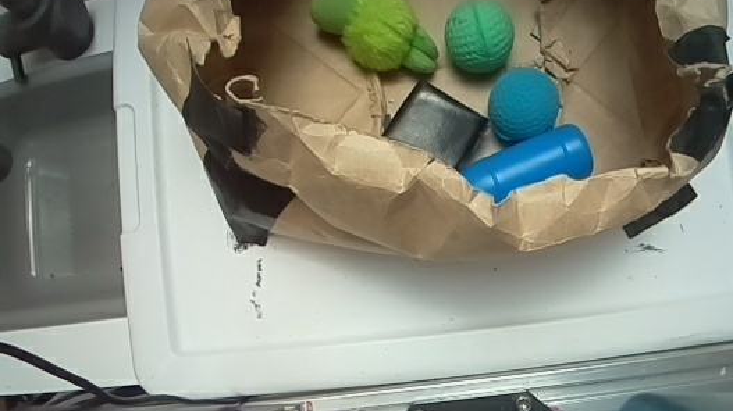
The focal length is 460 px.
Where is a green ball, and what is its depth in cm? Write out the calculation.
Pixel: (479, 36)
Opposite edges: (479, 0), (479, 74)
Size in pixels = 74 - 0 = 74 px
Real size ~ 4.0 cm
Depth = focal length * real size / size in pixels = 460 * 4.0 / 74 = 24.9 cm
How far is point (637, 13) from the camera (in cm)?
25.8
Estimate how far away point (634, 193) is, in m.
0.177
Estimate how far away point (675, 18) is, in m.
0.180
